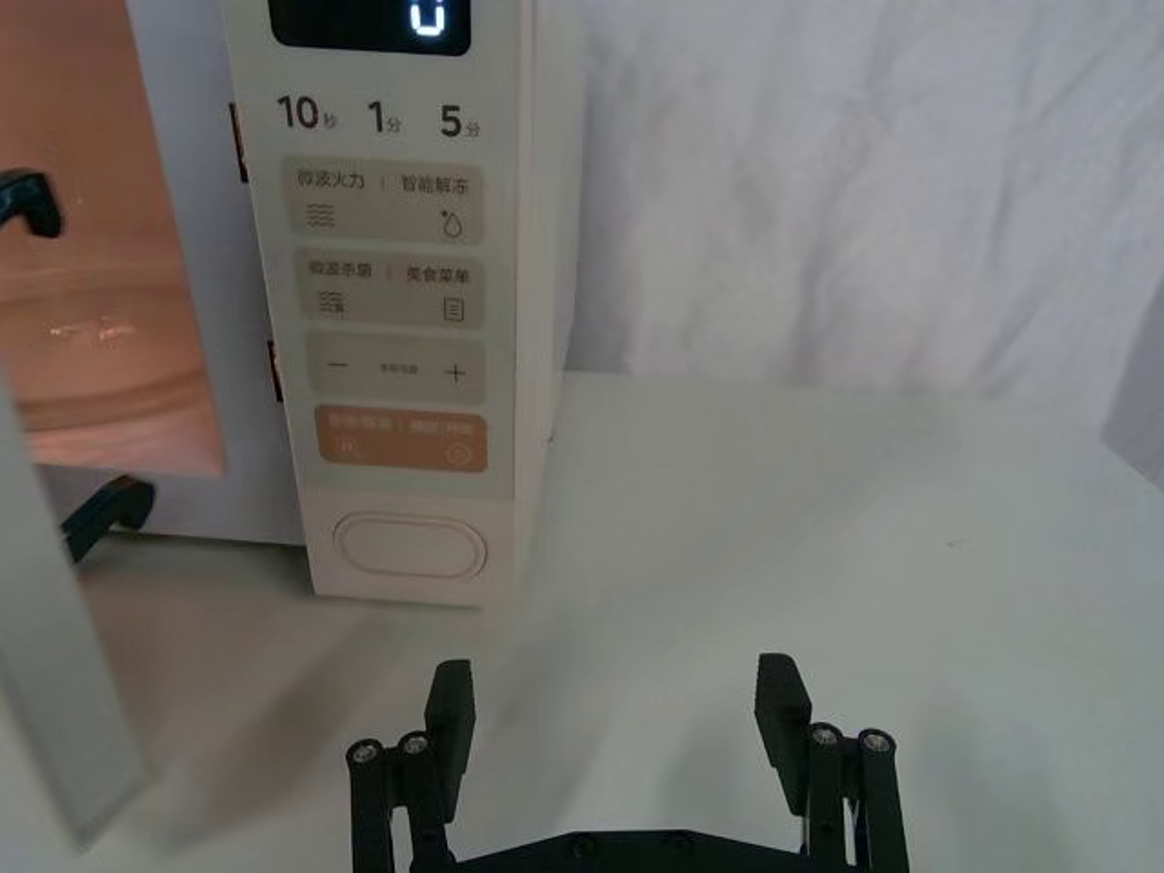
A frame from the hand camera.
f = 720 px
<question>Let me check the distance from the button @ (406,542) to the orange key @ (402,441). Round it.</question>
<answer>4cm</answer>
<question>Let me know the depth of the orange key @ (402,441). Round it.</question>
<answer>24cm</answer>
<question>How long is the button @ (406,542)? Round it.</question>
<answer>6cm</answer>
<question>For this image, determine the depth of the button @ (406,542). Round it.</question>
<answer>26cm</answer>
